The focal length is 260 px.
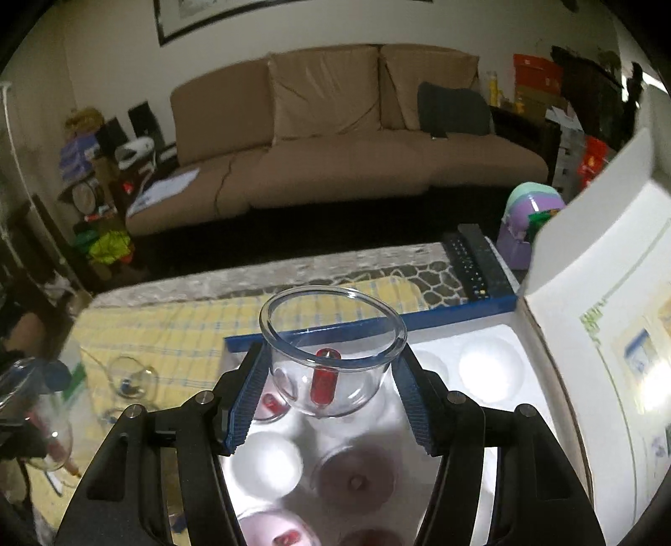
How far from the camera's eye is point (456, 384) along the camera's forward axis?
0.173 m

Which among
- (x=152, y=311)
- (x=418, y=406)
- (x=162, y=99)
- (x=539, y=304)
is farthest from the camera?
(x=162, y=99)

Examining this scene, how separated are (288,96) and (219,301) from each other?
106.7 centimetres

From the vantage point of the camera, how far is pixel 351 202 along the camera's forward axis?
821 millimetres

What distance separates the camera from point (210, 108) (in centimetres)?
105.7

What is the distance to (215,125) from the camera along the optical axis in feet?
3.626

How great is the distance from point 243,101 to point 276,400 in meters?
1.374

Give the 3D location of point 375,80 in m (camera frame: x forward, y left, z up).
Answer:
(0.952, -0.221, 0.942)

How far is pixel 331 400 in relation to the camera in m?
0.094

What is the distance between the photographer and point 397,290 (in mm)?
354

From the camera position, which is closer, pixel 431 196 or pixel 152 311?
pixel 152 311

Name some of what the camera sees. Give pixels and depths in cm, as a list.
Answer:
- black remote (470, 263): 35.8 cm
- purple-green container (523, 219): 31.0 cm
- tan sofa (336, 139): 100.4 cm

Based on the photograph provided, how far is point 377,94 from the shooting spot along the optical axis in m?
0.993

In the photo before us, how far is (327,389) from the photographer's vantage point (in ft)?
0.300

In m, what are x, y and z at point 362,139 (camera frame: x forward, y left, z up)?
(0.958, -0.135, 0.577)

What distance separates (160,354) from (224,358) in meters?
0.216

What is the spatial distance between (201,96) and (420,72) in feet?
3.780

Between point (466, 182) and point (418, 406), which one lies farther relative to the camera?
point (466, 182)
